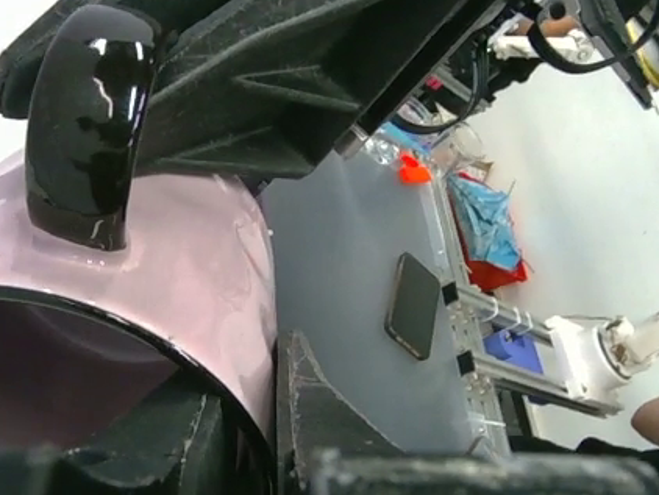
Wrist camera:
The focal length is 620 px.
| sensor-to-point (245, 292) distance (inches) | 4.8 |
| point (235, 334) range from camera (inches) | 4.3 |
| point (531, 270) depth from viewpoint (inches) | 101.0 |
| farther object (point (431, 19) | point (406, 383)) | point (406, 383) |
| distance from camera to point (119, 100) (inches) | 3.5 |
